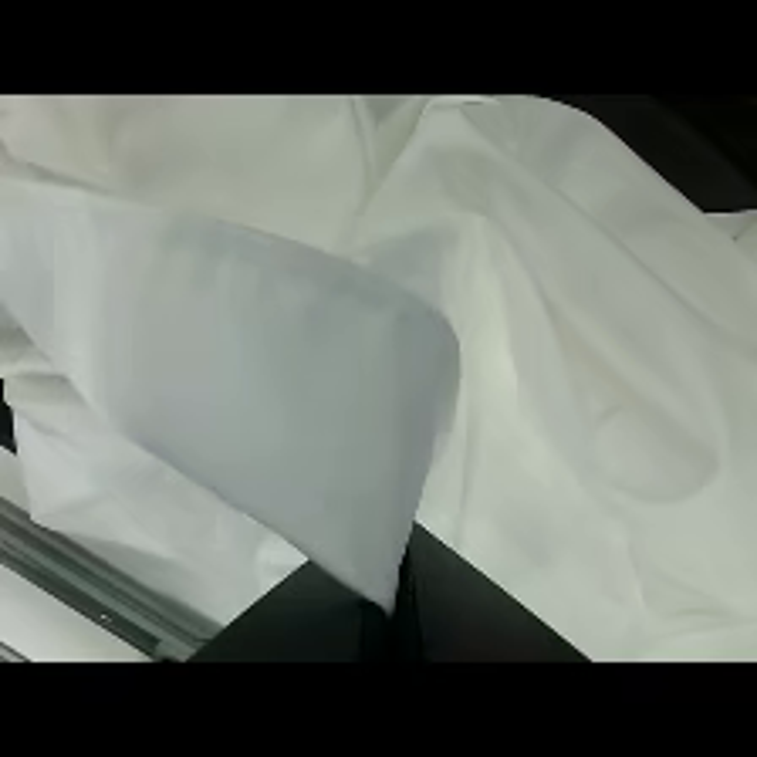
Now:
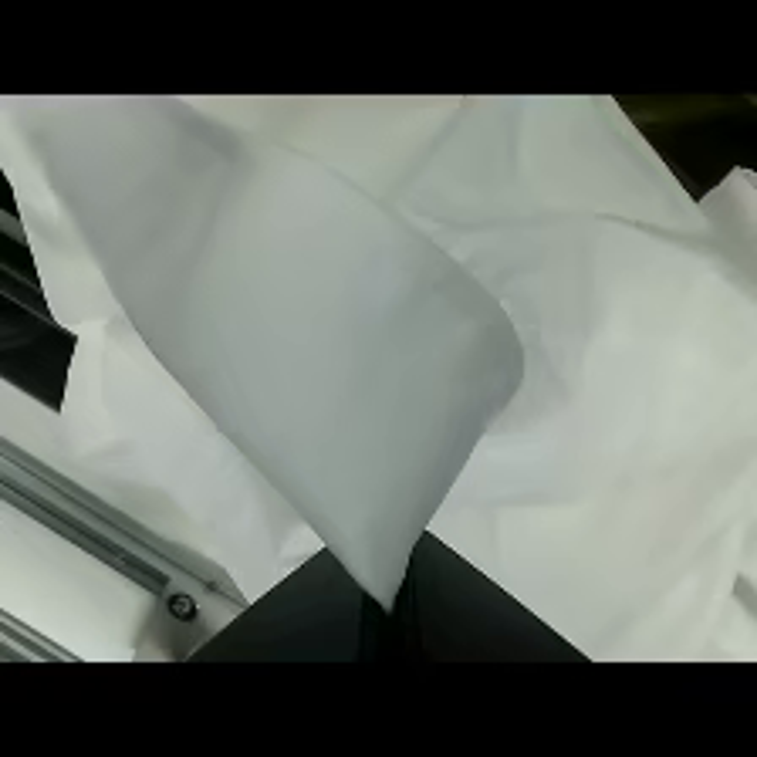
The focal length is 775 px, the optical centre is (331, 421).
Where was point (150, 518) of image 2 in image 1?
[137, 573]
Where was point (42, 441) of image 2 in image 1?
[14, 490]
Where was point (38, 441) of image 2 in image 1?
[11, 490]
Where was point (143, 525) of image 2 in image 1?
[131, 580]
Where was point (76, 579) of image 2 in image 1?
[71, 632]
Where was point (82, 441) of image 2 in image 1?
[50, 493]
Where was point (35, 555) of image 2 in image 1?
[28, 606]
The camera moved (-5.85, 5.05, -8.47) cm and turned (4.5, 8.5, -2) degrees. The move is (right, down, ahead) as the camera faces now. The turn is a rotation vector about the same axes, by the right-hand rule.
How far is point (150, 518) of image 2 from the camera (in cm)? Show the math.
In image 1: (137, 573)
Lens distortion: small
With the camera's turn undone = (137, 573) rotated by (-4.5, -8.5, 2) degrees = (-3, 638)
Parallax in x = -3 - 150 = -153 px
Pixels from centre = -3 - 331 = -334 px
Depth = (focal length × move right - pixels from centre × move ahead) / parallax = (775 × (-5.85) - (-334) × (-8.47)) / (-153) = (-4533.75 - 2828.98) / (-153) = -7362.73 / (-153) = 48.1 cm
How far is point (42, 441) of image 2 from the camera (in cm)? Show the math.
In image 1: (14, 490)
Lens distortion: small
With the camera's turn undone = (14, 490) rotated by (-4.5, -8.5, 2) degrees = (-138, 546)
Parallax in x = -138 - 42 = -180 px
Pixels from centre = -138 - 331 = -469 px
Depth = (focal length × move right - pixels from centre × move ahead) / parallax = (775 × (-5.85) - (-469) × (-8.47)) / (-180) = (-4533.75 - 3972.43) / (-180) = -8506.18 / (-180) = 47.3 cm
